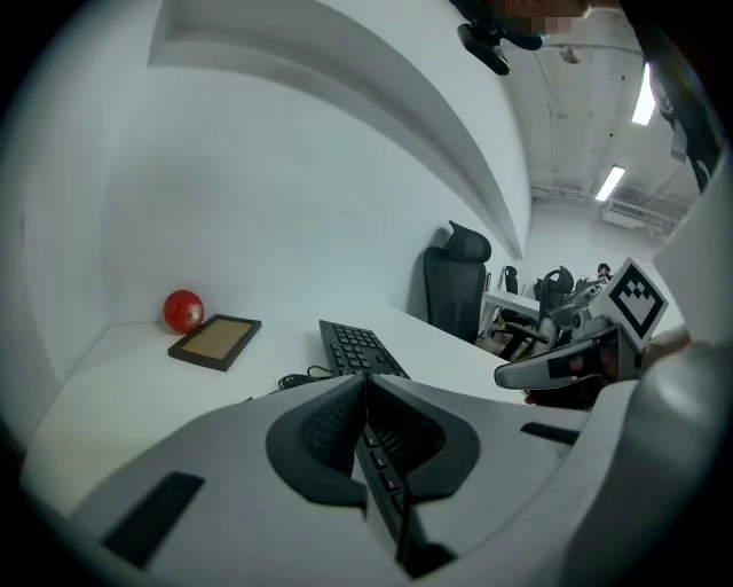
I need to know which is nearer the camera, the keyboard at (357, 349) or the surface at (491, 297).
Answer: The keyboard at (357, 349).
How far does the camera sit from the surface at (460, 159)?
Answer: ~70 cm.
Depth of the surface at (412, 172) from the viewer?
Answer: ~58 cm.
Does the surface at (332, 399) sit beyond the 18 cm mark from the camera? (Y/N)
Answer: N.
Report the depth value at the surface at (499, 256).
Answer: ~199 cm.
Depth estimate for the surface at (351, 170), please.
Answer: ~43 cm.
